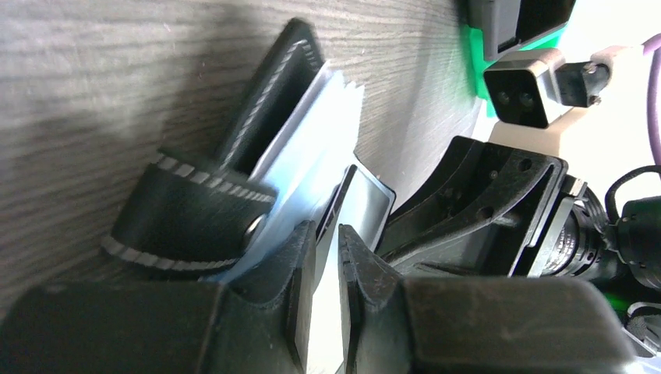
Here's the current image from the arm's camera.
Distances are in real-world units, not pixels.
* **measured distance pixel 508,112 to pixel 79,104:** 226 millimeters
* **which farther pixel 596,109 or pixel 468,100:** pixel 468,100
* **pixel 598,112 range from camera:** 192 millimeters
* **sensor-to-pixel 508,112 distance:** 216 millimeters
